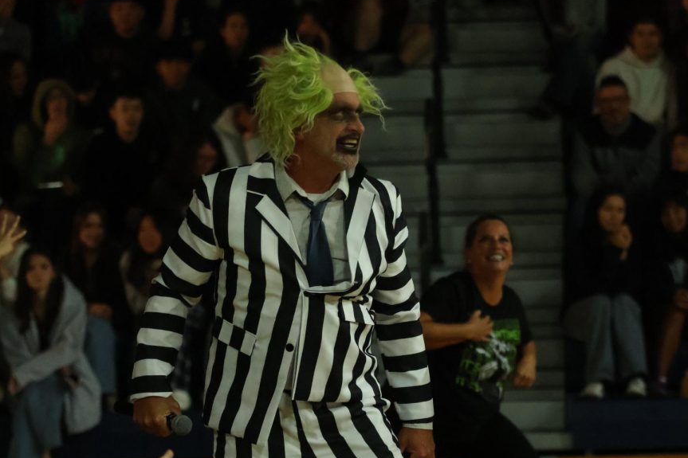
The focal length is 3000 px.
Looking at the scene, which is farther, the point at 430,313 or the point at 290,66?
the point at 430,313

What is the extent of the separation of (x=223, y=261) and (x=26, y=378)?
26.4 feet

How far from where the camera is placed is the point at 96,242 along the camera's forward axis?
17503 millimetres

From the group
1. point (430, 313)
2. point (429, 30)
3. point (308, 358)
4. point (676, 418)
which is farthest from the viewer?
point (429, 30)

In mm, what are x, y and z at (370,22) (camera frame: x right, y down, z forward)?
(177, -1387, 20154)

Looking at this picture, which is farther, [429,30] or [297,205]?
[429,30]

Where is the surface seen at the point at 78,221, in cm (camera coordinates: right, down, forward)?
(-156, -5, 1763)

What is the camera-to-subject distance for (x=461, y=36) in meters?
21.5

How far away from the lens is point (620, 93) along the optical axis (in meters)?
18.0

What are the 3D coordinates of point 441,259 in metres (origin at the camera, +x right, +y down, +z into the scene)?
(0.59, 0.18, 18.19)

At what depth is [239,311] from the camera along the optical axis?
8.02 metres

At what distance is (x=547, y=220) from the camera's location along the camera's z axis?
1887cm

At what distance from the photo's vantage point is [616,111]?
59.2ft

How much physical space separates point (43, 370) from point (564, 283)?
331cm

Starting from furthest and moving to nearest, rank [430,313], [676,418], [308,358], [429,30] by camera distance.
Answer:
[429,30] > [676,418] > [430,313] > [308,358]

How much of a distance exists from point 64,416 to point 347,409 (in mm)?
8520

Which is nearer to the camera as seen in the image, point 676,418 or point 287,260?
point 287,260

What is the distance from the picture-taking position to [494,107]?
20215mm

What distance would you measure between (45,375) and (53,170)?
323 cm

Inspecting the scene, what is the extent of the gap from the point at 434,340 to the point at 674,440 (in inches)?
207

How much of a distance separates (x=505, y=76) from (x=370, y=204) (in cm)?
1243

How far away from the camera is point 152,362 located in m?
8.09

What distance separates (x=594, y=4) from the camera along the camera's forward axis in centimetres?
1985
